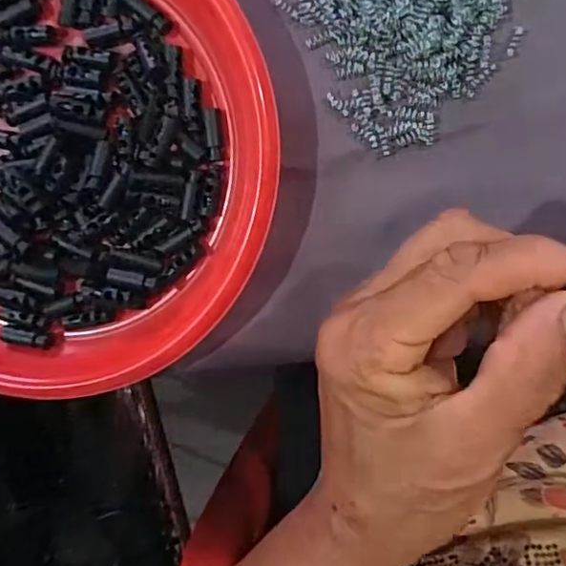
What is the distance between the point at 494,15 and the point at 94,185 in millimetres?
201

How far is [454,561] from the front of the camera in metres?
0.24

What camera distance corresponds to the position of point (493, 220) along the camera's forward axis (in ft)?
0.82

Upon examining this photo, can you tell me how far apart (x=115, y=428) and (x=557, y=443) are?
368 millimetres

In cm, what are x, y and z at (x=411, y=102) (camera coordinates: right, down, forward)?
(6.2, -8.5, 24.5)

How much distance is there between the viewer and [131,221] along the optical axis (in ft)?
0.91

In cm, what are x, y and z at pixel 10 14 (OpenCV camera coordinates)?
(-12.8, -13.1, 27.3)

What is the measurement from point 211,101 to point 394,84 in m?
0.09

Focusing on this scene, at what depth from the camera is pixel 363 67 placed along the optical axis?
24.6 cm

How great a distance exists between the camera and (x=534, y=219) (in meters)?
0.24

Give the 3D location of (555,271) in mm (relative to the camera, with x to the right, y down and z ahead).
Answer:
(79, -4, 149)

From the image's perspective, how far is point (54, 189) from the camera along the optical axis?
0.28 meters

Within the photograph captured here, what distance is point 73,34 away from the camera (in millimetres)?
269

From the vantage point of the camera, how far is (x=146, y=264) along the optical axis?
0.28 m

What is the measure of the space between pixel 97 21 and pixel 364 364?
0.21 m

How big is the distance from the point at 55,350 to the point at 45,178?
0.285ft

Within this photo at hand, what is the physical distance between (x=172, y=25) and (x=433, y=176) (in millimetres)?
144

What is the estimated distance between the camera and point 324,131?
0.26 metres
